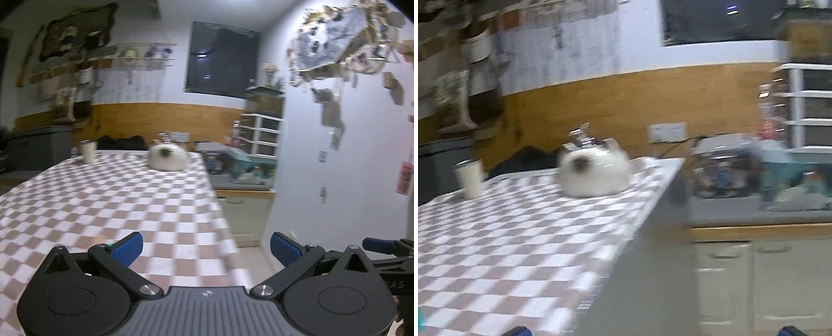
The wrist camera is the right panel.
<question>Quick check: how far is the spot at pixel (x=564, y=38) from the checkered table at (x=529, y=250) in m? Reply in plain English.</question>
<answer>Straight-line distance, the spot at pixel (x=564, y=38) to the checkered table at (x=529, y=250): 1.55 metres.</answer>
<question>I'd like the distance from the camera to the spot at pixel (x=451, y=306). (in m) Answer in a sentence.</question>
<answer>In this image, the depth of the spot at pixel (x=451, y=306) is roughly 0.40 metres.</answer>
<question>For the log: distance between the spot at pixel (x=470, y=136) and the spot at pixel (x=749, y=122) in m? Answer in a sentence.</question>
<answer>Taking depth into account, the spot at pixel (x=470, y=136) and the spot at pixel (x=749, y=122) are 1.51 metres apart.</answer>
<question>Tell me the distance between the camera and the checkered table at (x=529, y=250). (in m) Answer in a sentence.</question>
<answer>In camera coordinates, the checkered table at (x=529, y=250) has a depth of 0.55 metres.</answer>
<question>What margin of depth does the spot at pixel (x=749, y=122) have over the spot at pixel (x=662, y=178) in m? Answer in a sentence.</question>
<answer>Depth-wise, the spot at pixel (x=749, y=122) exceeds the spot at pixel (x=662, y=178) by 0.82 metres.</answer>
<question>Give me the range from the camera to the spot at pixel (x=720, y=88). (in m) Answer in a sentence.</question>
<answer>From the lens, the spot at pixel (x=720, y=88) is about 1.70 metres away.</answer>
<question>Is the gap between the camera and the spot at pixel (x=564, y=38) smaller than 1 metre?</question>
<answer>nope</answer>
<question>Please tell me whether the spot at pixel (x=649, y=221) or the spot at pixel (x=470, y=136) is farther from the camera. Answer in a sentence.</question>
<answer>Between the spot at pixel (x=649, y=221) and the spot at pixel (x=470, y=136), the more distant from the lens is the spot at pixel (x=470, y=136).</answer>
